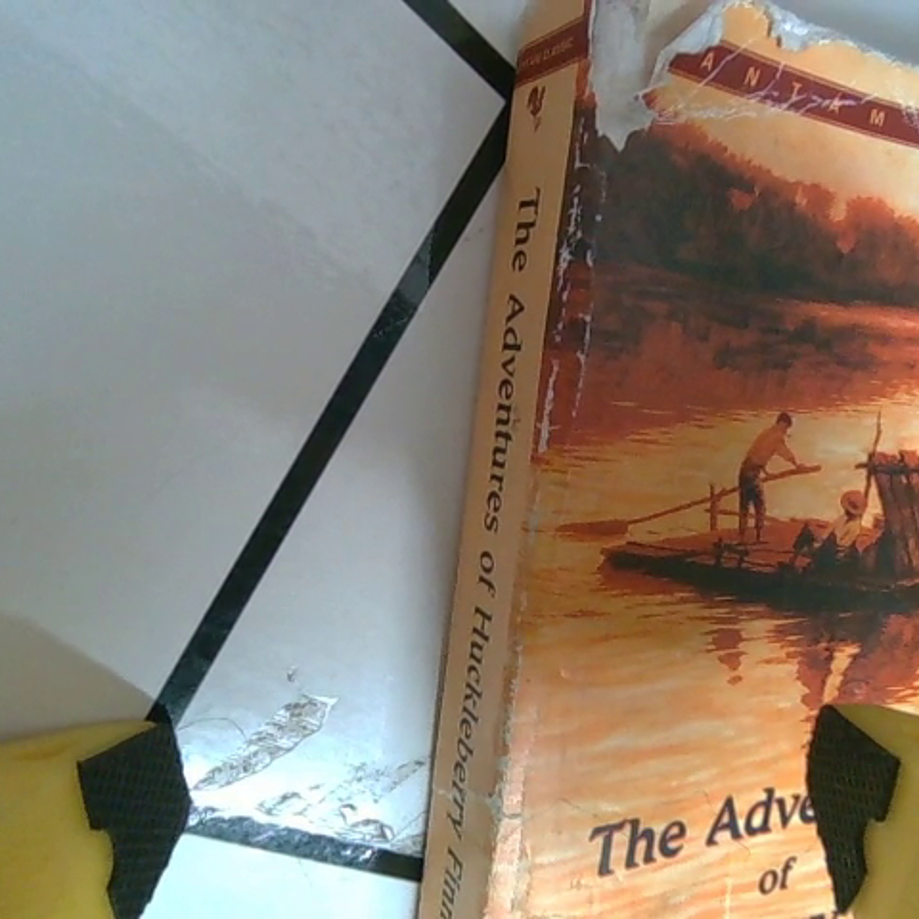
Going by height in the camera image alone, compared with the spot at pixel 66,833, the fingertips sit higher.
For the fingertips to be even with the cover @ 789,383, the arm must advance 23 millimeters.
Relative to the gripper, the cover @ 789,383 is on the right.
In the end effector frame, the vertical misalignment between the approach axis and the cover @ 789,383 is 38 millimeters up.
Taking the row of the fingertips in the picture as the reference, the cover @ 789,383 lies above it.
